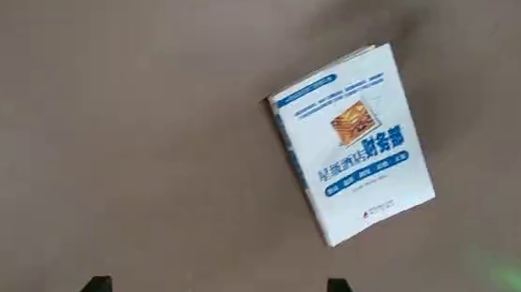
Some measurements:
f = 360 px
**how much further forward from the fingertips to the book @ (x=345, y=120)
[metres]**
roughly 0.348 metres

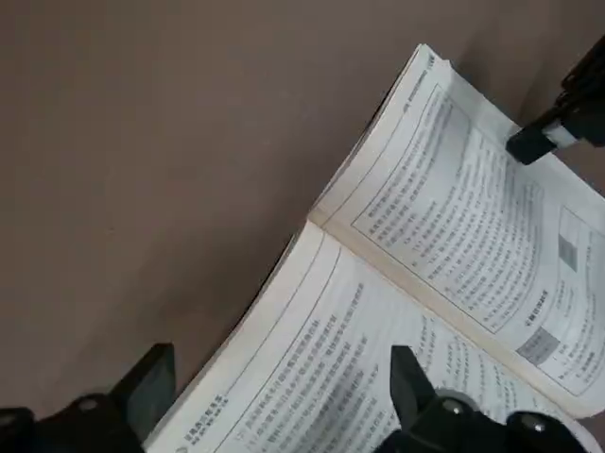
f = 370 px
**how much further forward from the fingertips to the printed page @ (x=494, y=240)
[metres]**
roughly 0.079 metres

